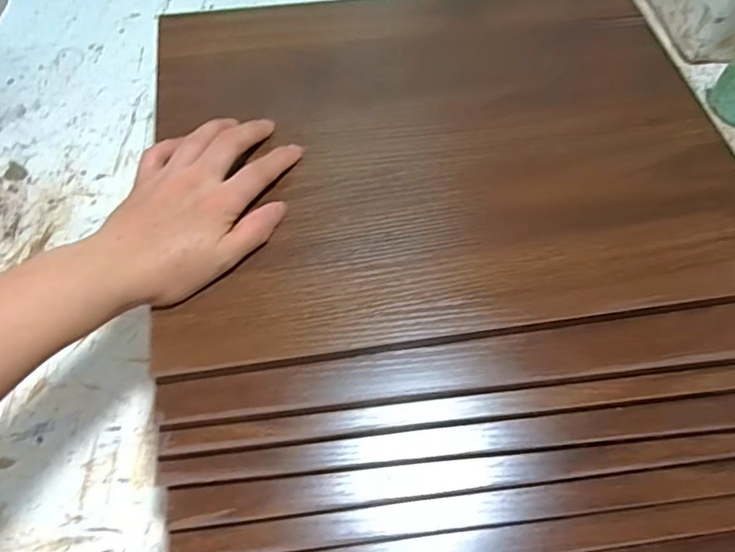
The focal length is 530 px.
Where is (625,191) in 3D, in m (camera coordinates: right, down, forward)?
(0.183, -0.060, 0.383)

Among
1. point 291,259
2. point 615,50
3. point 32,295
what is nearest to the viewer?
point 32,295

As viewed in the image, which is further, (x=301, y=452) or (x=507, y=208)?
(x=507, y=208)

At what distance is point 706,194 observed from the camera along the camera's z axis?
1.272ft

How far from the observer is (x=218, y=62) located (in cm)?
42.3

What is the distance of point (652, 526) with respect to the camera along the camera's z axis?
364mm

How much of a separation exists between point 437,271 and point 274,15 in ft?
0.940

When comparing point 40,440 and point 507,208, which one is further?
point 40,440

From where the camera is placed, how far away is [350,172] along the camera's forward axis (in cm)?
38.0

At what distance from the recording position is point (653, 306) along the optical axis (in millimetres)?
350

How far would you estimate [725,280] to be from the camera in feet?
1.168

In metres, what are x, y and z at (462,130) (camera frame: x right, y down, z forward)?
(0.072, -0.111, 0.409)

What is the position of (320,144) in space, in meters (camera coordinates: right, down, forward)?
(-0.035, -0.097, 0.390)

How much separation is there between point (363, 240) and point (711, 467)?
10.87 inches

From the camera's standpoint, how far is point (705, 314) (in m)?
0.355

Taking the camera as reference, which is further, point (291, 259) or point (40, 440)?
point (40, 440)

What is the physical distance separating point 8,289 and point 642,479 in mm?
392

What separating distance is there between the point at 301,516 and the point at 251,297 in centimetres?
14.0

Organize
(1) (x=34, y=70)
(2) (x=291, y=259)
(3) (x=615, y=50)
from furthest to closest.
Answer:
(1) (x=34, y=70), (3) (x=615, y=50), (2) (x=291, y=259)

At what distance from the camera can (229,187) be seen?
0.341 m

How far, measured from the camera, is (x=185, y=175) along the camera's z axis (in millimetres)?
338

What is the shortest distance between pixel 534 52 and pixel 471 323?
258 mm

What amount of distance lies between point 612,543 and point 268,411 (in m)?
0.246
